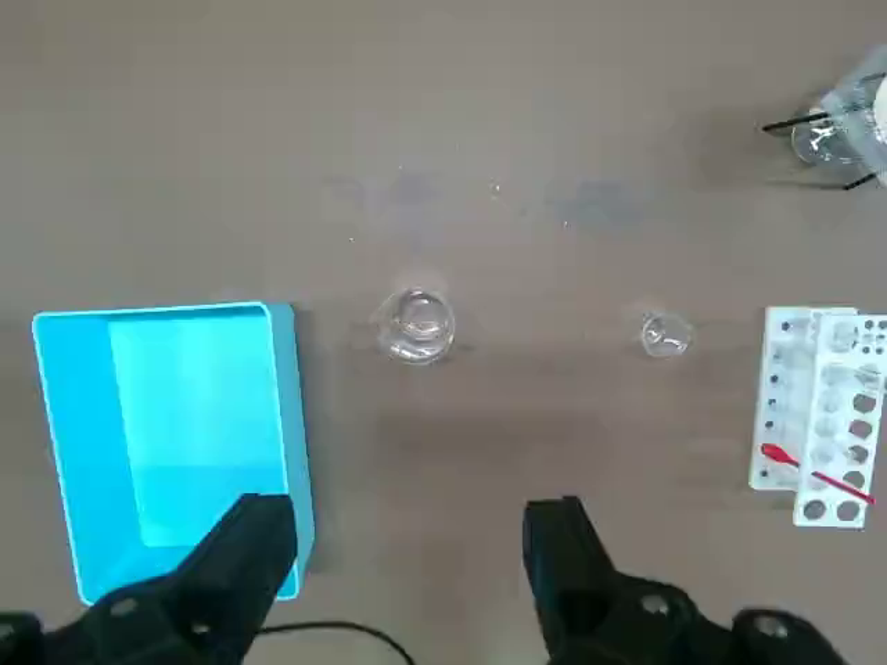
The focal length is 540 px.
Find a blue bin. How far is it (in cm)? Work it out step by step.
Position in the image: (284, 416)
Endpoints: (55, 467), (306, 442)
Apparent size = √((306 − 55)² + (467 − 442)²) = 252 px
Real size ≈ 26.6 cm
Distance from the camera = focal length × real size ÷ apparent size = 540 × 26.6 ÷ 252 = 57.0 cm
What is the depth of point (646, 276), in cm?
61.2
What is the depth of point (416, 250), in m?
0.613
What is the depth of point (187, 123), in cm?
59.6
